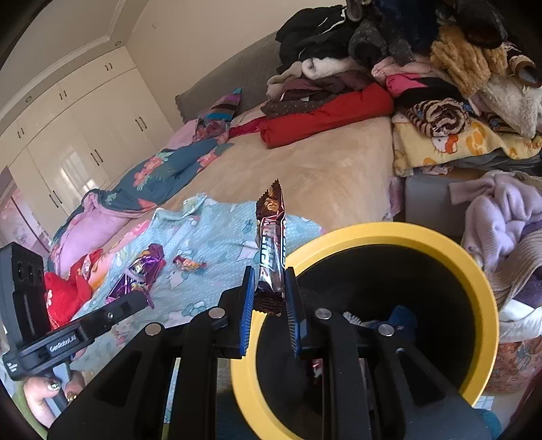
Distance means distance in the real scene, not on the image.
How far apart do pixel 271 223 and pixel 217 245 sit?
26.5cm

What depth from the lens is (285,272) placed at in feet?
0.38

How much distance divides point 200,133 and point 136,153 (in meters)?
1.69

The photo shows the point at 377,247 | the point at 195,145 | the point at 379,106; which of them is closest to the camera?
the point at 377,247

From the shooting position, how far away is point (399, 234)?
213mm

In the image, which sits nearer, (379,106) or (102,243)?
(379,106)

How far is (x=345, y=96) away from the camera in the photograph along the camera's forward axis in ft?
2.00

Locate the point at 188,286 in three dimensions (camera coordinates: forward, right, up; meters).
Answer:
(0.341, -0.146, -0.116)

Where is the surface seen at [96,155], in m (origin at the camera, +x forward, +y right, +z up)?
(1.927, -2.293, 0.879)

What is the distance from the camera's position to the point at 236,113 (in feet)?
5.03

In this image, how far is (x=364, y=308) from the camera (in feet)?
1.01

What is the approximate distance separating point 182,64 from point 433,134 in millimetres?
2508

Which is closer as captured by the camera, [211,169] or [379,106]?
[379,106]

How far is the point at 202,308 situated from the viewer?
11.27 inches

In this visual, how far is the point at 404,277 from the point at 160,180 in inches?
40.49

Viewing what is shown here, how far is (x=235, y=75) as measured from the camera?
54.08 inches

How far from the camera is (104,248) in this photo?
93.9 centimetres

